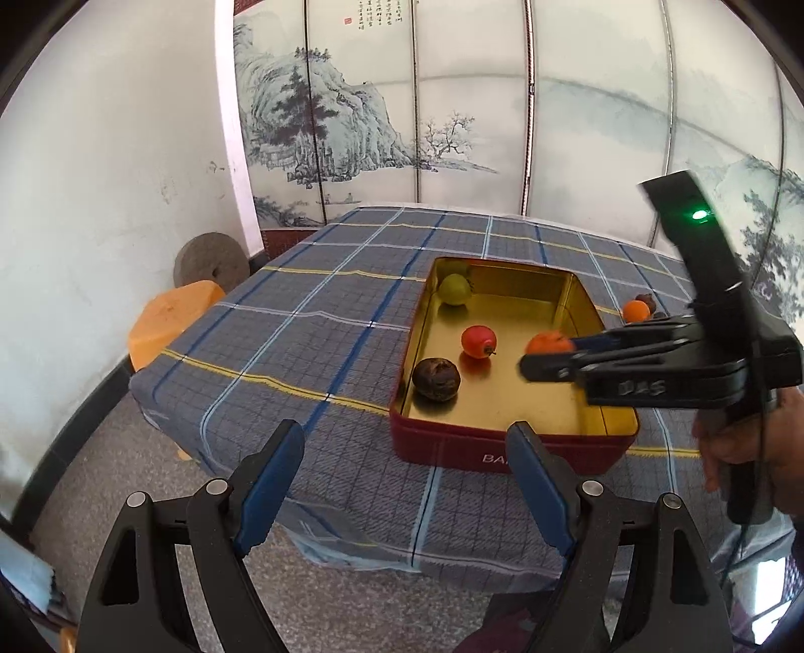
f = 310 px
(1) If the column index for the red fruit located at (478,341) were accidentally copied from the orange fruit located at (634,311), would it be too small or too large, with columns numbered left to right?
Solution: Too large
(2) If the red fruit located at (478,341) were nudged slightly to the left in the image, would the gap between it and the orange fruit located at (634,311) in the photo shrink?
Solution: No
